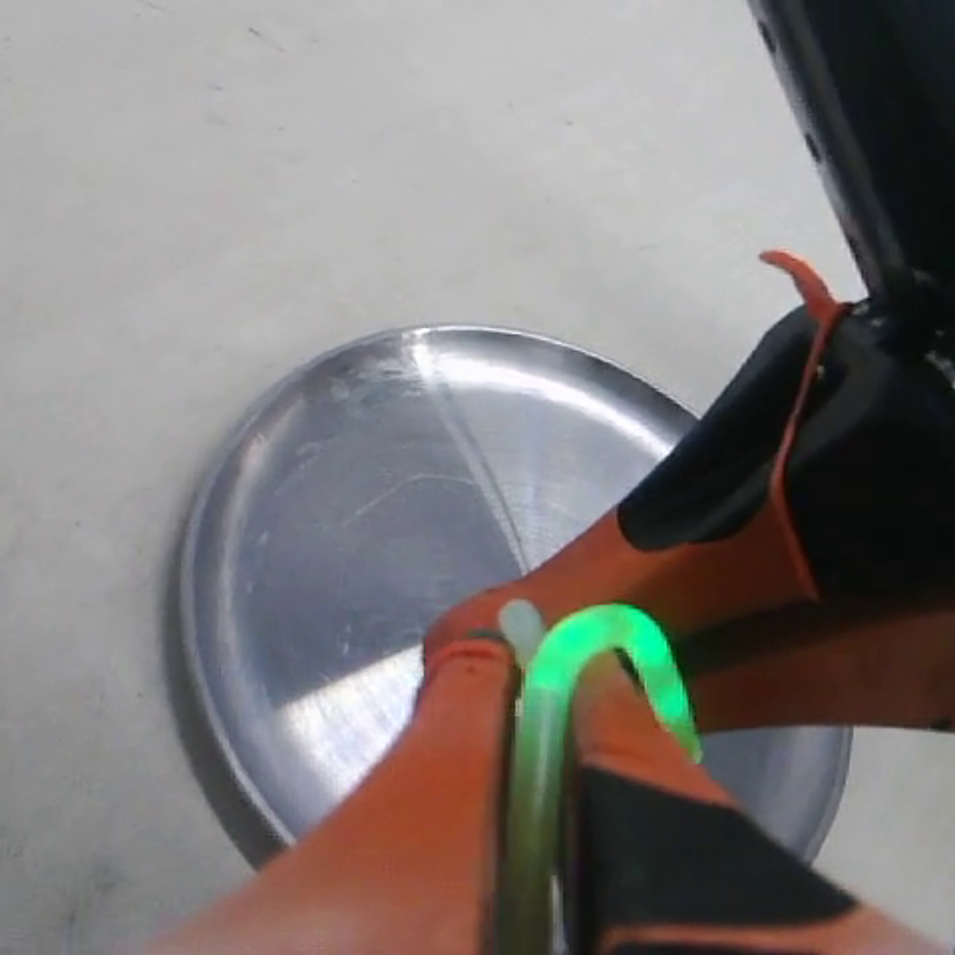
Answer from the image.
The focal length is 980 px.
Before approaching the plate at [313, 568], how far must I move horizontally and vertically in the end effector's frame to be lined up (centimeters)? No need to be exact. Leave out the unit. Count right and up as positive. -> -8, -10
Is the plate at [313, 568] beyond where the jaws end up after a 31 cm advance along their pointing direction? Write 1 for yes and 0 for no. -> 0
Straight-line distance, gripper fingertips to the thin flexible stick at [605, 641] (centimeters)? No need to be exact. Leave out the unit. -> 2
